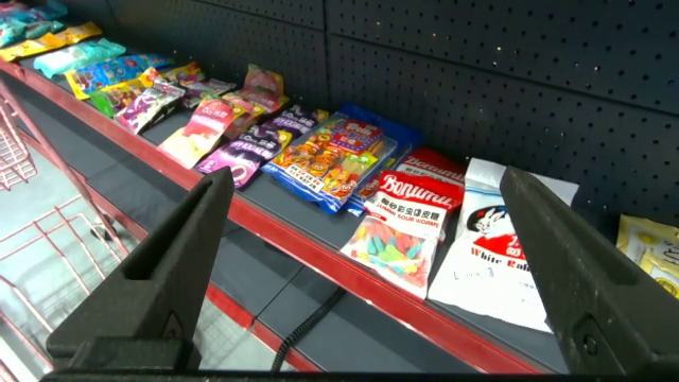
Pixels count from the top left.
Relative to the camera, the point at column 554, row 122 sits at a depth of 51 cm.
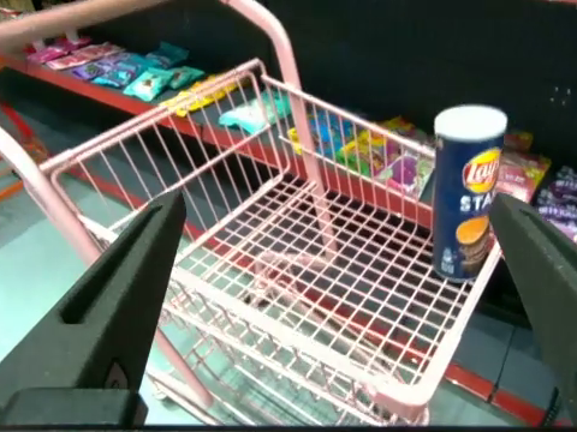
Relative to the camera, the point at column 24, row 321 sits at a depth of 135 cm.
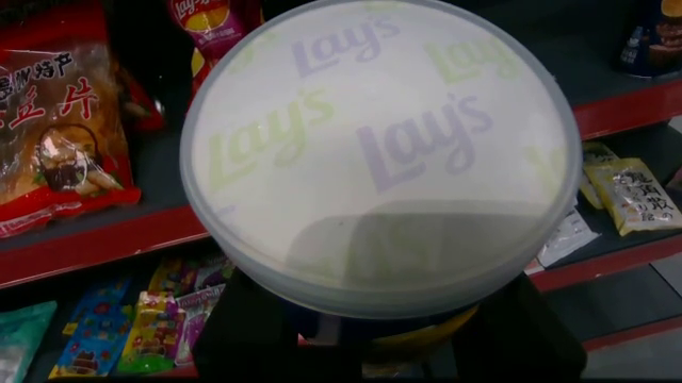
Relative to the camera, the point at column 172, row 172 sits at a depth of 39 cm.
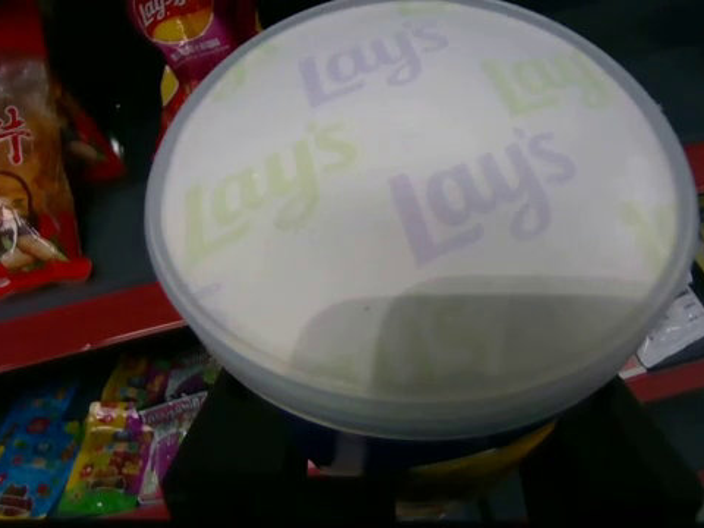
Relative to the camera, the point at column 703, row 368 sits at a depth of 66 cm.
